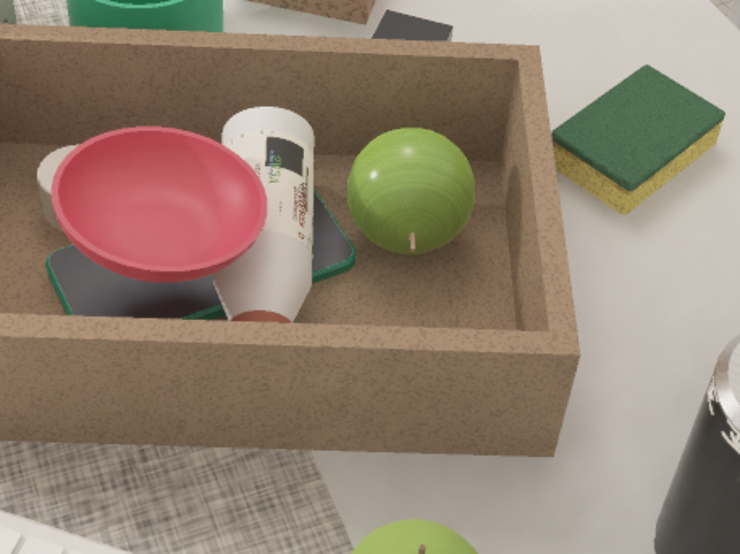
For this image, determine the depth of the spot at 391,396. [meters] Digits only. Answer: 0.607
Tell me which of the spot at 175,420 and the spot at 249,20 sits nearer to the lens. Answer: spot at 175,420
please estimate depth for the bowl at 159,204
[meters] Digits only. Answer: 0.657
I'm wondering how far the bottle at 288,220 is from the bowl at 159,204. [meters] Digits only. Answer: 0.061
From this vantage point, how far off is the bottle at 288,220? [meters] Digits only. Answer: 0.654
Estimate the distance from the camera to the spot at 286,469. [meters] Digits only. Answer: 0.630
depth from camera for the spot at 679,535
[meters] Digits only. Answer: 0.578
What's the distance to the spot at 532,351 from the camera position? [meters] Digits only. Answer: 0.586
